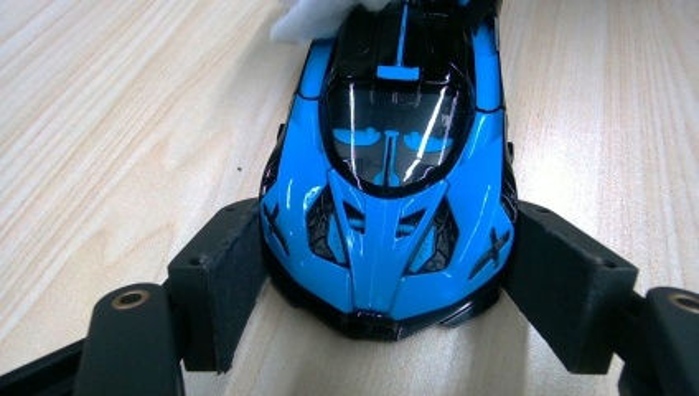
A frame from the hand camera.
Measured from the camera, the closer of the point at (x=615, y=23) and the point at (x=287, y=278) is the point at (x=287, y=278).
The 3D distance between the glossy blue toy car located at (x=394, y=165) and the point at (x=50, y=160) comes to 5.3 inches.
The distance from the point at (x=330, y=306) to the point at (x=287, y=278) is 0.5 inches.
